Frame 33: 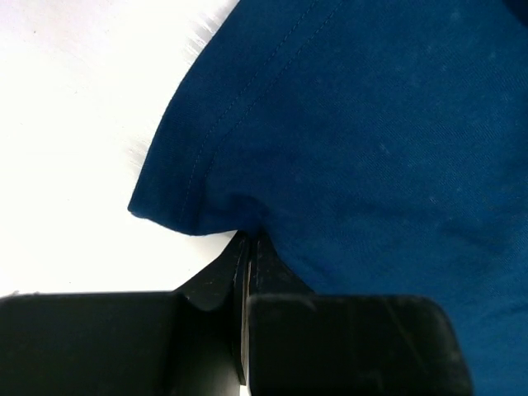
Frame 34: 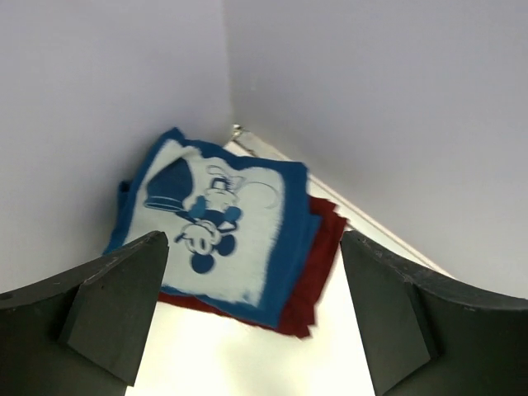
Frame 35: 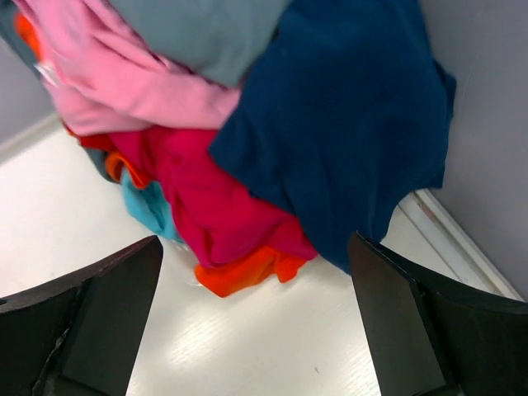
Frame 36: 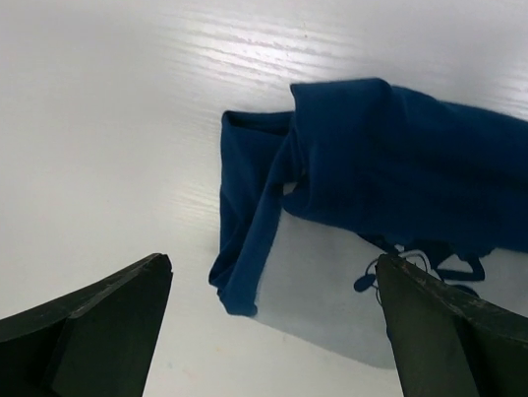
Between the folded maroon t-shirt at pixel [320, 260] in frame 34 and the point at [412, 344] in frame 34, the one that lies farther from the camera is the folded maroon t-shirt at pixel [320, 260] in frame 34.
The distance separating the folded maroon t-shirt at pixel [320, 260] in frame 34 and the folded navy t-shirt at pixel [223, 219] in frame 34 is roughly 13.6cm.
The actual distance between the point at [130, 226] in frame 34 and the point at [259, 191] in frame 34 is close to 15.9cm.
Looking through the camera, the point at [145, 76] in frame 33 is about 11.7cm away.
